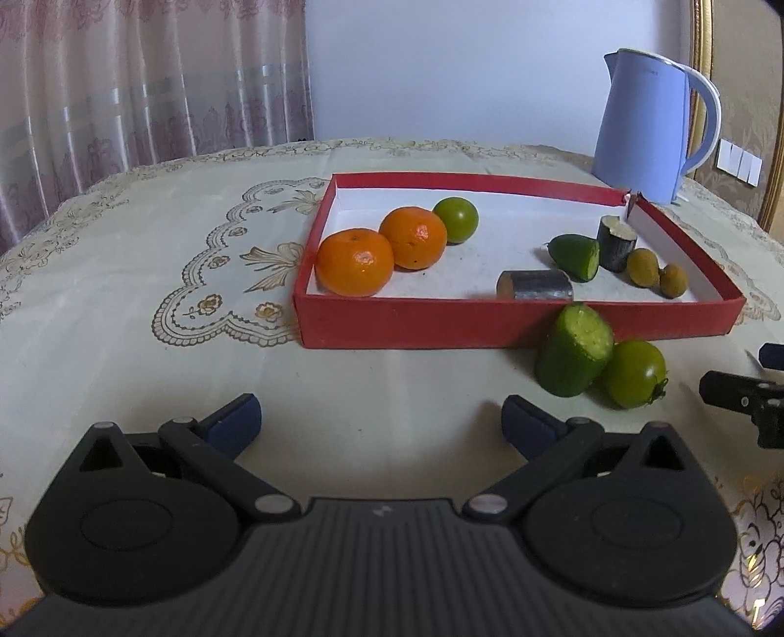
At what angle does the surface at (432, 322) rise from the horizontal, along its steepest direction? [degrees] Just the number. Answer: 86
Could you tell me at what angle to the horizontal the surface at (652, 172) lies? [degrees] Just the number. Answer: 83
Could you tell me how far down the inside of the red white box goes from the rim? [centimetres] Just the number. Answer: 3
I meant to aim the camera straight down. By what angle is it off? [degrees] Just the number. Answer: 50
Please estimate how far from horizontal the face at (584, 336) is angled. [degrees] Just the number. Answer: 22
